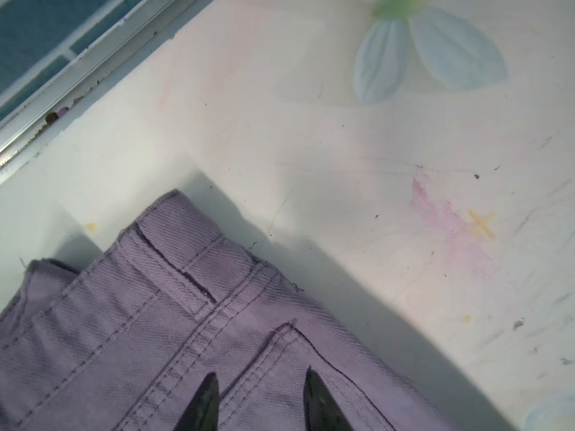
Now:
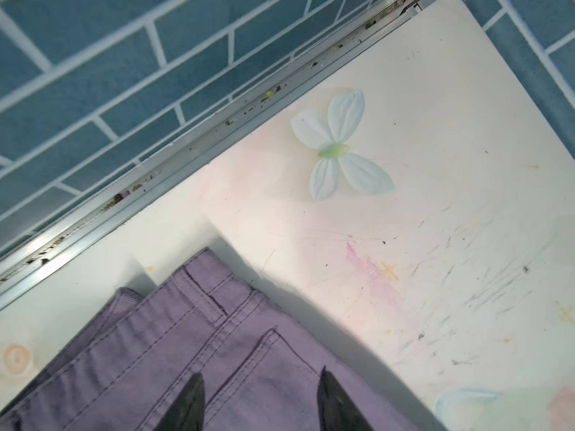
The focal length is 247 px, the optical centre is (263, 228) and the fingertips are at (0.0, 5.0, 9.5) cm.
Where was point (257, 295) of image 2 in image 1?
[263, 273]
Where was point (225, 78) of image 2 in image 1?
out of view
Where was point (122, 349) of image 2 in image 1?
[43, 360]
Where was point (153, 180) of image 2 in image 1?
[100, 86]
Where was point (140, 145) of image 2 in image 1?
[60, 16]
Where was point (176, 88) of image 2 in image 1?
out of view
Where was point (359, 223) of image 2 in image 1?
[438, 144]
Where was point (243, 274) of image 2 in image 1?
[239, 235]
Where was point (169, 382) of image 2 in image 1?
[128, 405]
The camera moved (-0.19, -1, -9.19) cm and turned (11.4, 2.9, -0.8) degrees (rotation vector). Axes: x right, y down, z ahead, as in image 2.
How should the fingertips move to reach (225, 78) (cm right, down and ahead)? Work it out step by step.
Match in image 1: out of view, so can't triangulate
Depth by eye ≈ 22.4 cm
Right of the camera ≈ -3.4 cm
Down from the camera ≈ -12.8 cm
Offset = (right, down, depth) - fingertips = (-3.4, -12.8, 22.4) - (0.0, 5.0, 9.5) = (-3.4, -17.8, 12.9) cm
Is that point where the fingertips would close? no
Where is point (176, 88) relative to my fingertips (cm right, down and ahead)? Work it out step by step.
Match in image 1: out of view, so can't triangulate
Depth by eye ≈ 20.2 cm
Right of the camera ≈ -7.1 cm
Down from the camera ≈ -10.7 cm
Offset = (right, down, depth) - fingertips = (-7.1, -10.7, 20.2) - (0.0, 5.0, 9.5) = (-7.1, -15.7, 10.7) cm
Is that point where the fingertips would close? no
